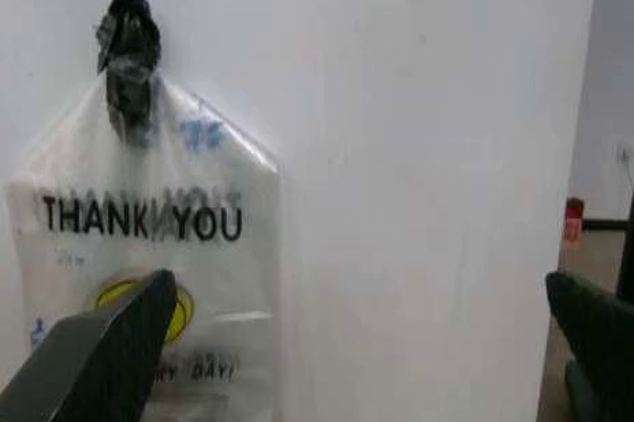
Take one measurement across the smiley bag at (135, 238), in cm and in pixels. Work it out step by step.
Actual span ≈ 32.1 cm
Edges: (13, 238), (276, 240)
Apparent span = √((276 − 13)² + (240 − 238)²) = 263 px
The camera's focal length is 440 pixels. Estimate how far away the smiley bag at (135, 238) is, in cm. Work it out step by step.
Distance = focal length × actual span / apparent span = 440 × 32.1 / 263 = 53.7 cm
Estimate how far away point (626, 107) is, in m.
2.475
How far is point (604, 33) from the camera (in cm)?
240.5
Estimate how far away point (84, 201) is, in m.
0.509
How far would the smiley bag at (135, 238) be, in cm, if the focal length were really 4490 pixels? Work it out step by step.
Distance = focal length × actual span / apparent span = 4490 × 32.1 / 263 = 548.0 cm
